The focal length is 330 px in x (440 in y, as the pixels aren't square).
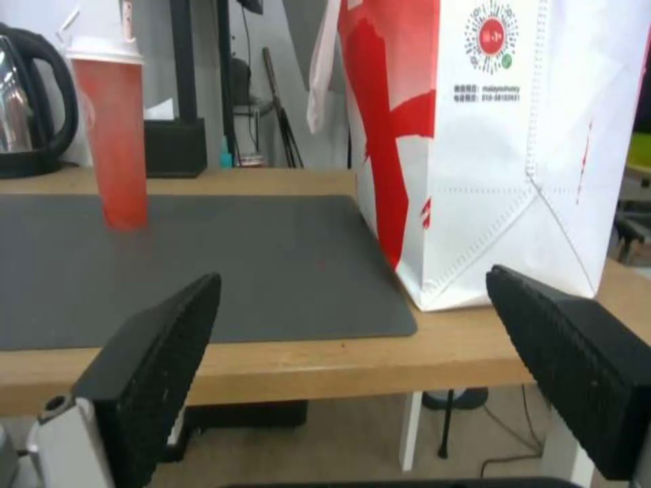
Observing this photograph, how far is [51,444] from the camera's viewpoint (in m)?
0.06

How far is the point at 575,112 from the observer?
289 millimetres

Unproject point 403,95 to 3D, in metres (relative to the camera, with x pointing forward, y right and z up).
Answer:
(0.303, 0.072, 0.106)

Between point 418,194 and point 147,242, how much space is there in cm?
35.3

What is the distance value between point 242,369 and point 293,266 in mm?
157

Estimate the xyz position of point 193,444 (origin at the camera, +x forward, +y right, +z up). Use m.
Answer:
(1.200, -0.489, -0.546)

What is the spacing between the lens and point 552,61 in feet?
0.91

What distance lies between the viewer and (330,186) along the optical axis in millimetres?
733

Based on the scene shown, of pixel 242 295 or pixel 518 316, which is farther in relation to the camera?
pixel 242 295

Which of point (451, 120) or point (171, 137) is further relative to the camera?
point (171, 137)

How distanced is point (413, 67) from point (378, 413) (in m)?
1.30

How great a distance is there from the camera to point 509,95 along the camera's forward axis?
28.4 cm

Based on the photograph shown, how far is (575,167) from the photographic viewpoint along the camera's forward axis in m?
0.30

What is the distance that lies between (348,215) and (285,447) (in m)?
0.92

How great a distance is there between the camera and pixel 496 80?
281 mm

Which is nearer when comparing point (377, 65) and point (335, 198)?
point (377, 65)

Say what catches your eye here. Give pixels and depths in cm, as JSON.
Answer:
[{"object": "bag", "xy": [475, 156], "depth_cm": 29.6}]

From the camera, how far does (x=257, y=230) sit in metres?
0.49
